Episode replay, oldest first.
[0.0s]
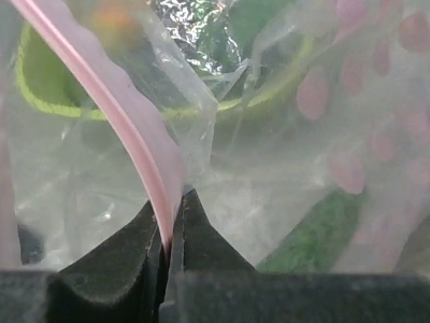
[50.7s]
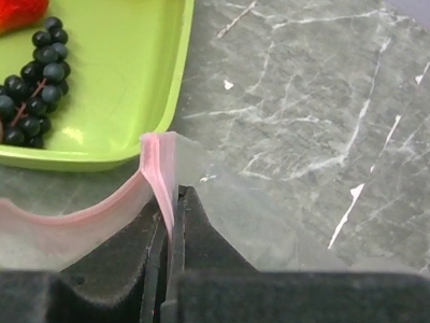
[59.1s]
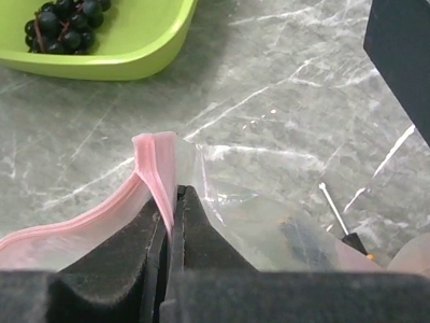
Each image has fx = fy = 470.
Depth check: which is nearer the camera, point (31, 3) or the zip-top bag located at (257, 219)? The nearer one is the zip-top bag located at (257, 219).
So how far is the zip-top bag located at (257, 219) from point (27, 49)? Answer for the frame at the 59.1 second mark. Approximately 0.288 metres.
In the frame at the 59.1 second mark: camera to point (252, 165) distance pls Close to 0.410 metres.
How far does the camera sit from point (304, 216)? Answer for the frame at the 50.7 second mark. 0.472 metres or so.
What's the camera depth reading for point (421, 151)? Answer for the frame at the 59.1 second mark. About 0.399 metres from the camera.
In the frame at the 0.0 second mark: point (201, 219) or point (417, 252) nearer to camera Going with point (201, 219).
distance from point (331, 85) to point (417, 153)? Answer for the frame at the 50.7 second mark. It's about 0.123 metres.
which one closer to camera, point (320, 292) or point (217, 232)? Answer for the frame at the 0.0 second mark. Point (320, 292) is in front.
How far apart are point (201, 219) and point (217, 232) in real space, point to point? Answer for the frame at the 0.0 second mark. Just about 0.011 metres.
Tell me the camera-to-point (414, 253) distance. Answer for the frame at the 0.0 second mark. Depth: 0.346 metres.
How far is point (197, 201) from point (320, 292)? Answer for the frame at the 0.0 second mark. approx 0.094 metres
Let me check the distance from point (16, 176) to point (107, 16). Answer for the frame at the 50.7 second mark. Estimated: 0.206 metres.
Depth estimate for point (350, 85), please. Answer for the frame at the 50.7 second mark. That's 0.557 metres.
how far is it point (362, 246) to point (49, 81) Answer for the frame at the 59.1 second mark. Roughly 0.326 metres in a straight line.
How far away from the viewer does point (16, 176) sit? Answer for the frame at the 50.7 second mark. It's about 0.417 metres away.
